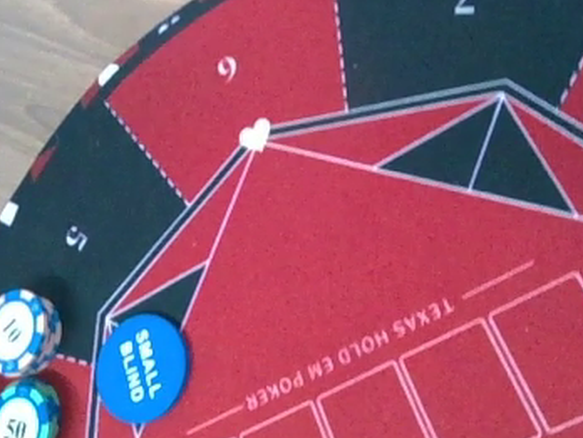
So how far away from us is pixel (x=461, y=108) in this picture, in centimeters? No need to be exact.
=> 27 centimeters
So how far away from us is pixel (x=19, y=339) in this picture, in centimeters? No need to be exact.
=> 31 centimeters
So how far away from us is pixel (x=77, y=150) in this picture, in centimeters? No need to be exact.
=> 36 centimeters
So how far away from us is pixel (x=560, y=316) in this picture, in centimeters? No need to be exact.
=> 23 centimeters
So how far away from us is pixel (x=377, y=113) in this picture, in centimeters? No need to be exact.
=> 29 centimeters
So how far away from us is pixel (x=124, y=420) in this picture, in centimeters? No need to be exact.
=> 29 centimeters
